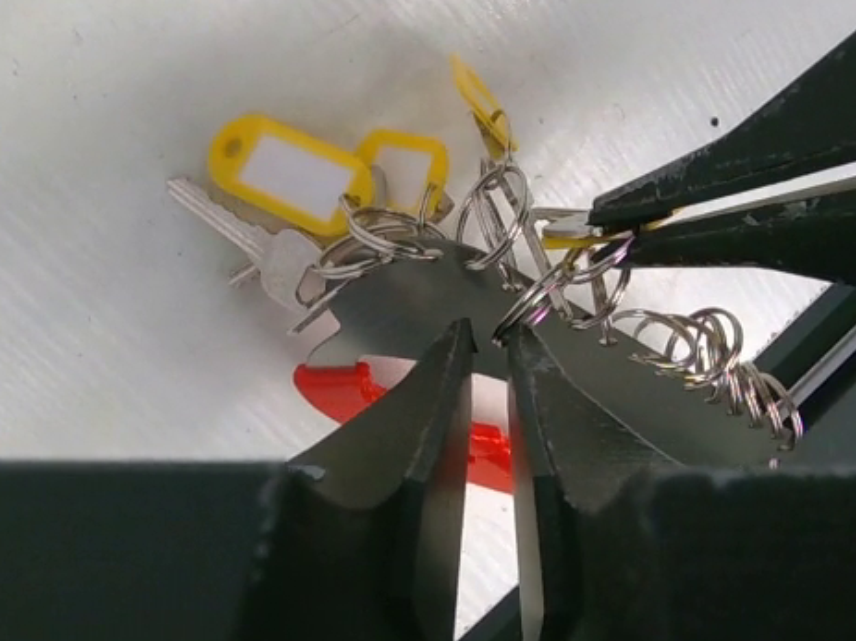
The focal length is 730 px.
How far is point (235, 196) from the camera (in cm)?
19.2
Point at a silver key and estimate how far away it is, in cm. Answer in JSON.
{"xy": [281, 257], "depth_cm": 17.5}
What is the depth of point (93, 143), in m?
0.180
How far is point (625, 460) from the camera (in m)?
0.079
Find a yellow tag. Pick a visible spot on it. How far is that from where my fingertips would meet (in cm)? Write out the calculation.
Where the fingertips would meet: at (485, 335), depth ≈ 14.9 cm
Yellow tag: at (265, 161), depth ≈ 17.3 cm
Ahead = object depth - fingertip depth = 17.3 - 14.9 = 2.4 cm
Right of the fingertips ≈ -5.3 cm
Down from the fingertips ≈ -3.9 cm
Distance = √(ahead² + right² + down²) = √(2.4² + (-5.3)² + (-3.9)²) = 7.0 cm
